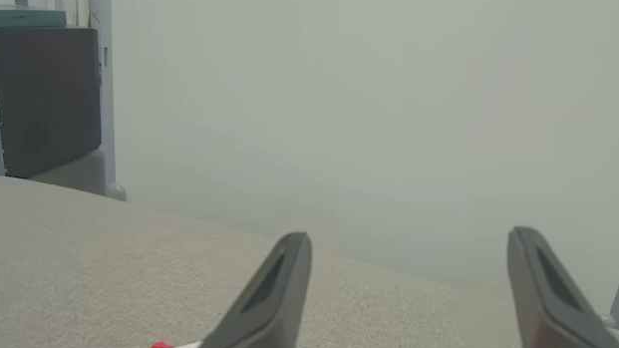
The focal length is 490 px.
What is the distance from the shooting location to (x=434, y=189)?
31.27 inches

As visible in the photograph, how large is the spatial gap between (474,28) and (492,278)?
0.403 meters

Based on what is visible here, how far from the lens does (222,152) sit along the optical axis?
0.956 m

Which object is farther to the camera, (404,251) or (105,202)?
(404,251)

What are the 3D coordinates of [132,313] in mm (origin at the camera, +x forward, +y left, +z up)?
(402, 134, -108)

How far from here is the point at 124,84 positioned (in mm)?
1017

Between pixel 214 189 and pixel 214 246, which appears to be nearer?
pixel 214 246

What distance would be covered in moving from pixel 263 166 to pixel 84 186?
3.653ft

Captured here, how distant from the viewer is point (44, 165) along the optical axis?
6.167 feet

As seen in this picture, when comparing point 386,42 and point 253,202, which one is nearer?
point 386,42

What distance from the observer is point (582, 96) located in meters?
0.666

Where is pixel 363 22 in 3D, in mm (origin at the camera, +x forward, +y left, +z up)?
(786, -84, 237)

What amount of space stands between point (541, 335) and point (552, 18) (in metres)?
0.708

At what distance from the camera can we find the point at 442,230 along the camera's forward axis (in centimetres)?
80.3

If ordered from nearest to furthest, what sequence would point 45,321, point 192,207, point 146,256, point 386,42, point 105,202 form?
1. point 45,321
2. point 146,256
3. point 105,202
4. point 386,42
5. point 192,207

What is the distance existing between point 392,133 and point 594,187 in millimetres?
329

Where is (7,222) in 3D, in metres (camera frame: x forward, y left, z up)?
(0.551, 0.300, -0.051)

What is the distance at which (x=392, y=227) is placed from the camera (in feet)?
2.763

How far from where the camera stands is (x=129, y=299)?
422 mm

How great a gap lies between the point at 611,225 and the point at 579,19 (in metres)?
0.311

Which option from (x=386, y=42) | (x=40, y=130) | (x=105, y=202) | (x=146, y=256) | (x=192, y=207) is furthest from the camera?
(x=40, y=130)

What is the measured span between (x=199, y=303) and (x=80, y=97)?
1.793 m

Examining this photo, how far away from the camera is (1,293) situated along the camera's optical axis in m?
0.419
